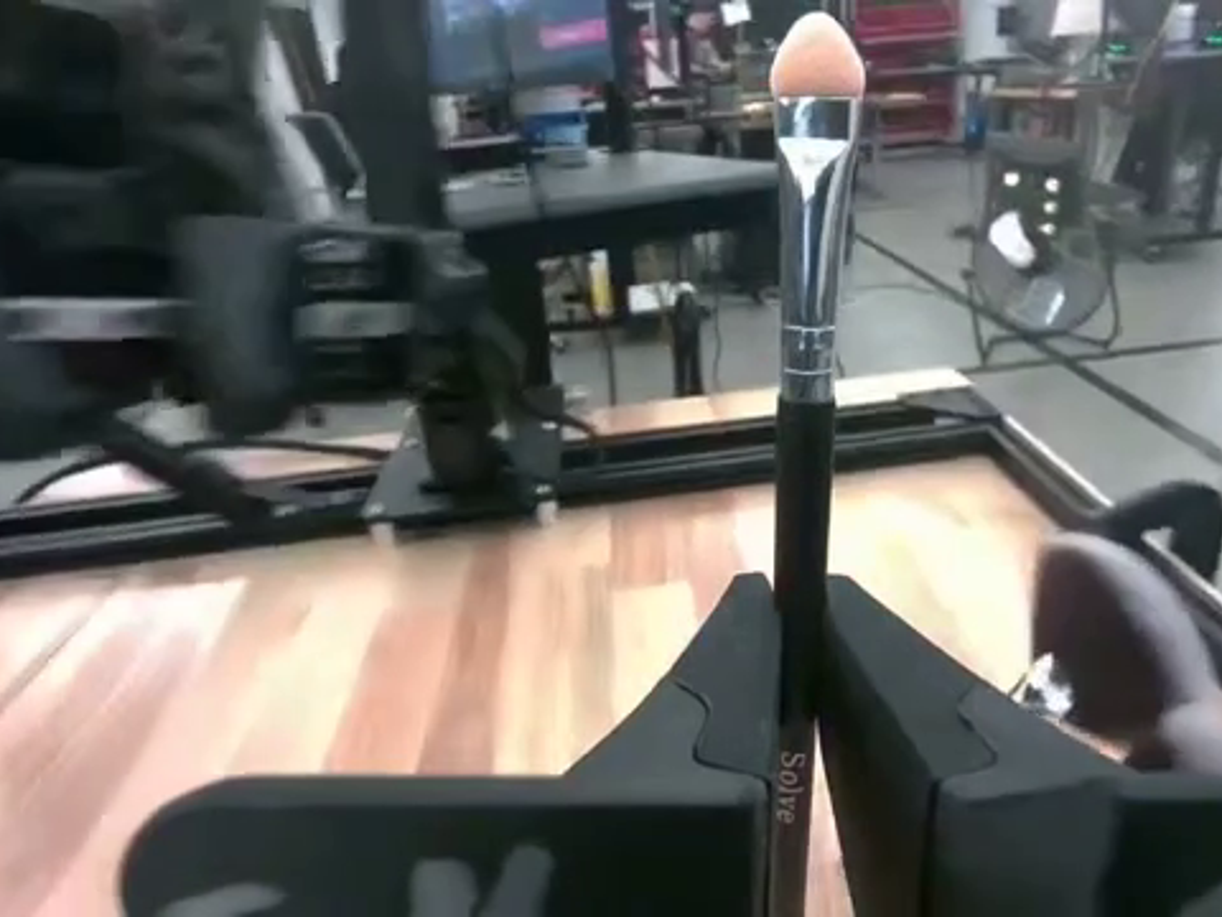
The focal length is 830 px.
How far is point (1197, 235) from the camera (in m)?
3.88
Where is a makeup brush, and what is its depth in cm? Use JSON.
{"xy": [818, 72], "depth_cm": 8.0}
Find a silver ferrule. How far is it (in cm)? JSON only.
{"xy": [818, 123], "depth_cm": 8.1}
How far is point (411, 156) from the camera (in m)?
0.45
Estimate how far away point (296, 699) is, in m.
0.40
